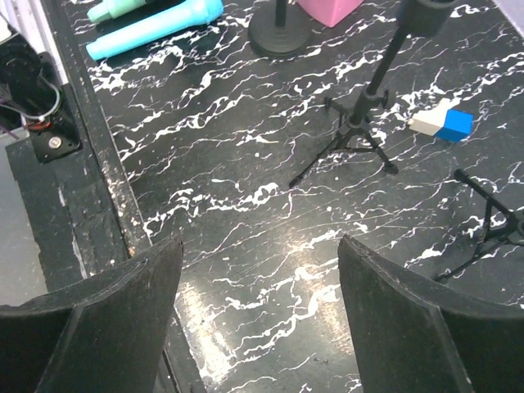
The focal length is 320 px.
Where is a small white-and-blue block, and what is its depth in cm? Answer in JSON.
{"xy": [446, 123], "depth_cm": 47.1}
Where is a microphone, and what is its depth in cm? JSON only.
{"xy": [142, 29], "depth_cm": 52.5}
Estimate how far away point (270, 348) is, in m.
0.42
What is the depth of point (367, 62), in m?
0.54
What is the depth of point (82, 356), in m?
0.07
